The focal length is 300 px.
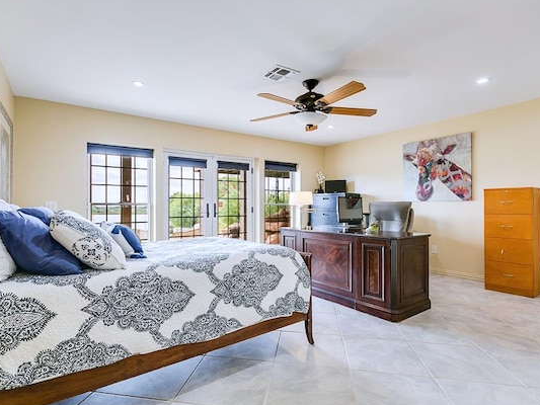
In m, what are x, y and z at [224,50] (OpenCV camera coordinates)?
(-0.39, -1.28, 2.51)

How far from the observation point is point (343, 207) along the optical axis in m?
4.03

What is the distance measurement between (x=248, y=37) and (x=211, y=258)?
67.2 inches

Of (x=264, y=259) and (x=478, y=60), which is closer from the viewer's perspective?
(x=264, y=259)

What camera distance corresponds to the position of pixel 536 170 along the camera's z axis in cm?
403

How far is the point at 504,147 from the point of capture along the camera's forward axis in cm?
428

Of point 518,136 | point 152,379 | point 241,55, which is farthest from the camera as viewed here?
point 518,136

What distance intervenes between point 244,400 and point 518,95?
4.50m

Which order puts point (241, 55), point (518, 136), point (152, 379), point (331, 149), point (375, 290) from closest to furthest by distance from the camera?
1. point (152, 379)
2. point (241, 55)
3. point (375, 290)
4. point (518, 136)
5. point (331, 149)

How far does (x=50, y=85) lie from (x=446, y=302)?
5.02 meters

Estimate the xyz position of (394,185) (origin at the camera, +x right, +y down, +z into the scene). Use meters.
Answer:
(2.21, -0.30, 5.50)

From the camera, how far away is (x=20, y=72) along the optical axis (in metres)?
2.80

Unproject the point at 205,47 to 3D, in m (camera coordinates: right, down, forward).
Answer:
(-0.54, -1.28, 2.46)

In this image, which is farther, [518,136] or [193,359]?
[518,136]

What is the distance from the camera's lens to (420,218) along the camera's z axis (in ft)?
16.9

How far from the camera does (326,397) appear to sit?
5.84ft

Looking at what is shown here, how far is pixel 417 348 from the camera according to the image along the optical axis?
2.40 meters

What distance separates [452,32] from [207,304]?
8.68 ft

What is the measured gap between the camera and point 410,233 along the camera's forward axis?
331 centimetres

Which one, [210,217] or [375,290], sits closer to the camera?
[375,290]

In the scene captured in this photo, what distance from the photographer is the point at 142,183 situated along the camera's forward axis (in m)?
4.42

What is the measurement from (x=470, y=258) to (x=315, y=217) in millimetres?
2596

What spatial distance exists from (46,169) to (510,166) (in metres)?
6.04
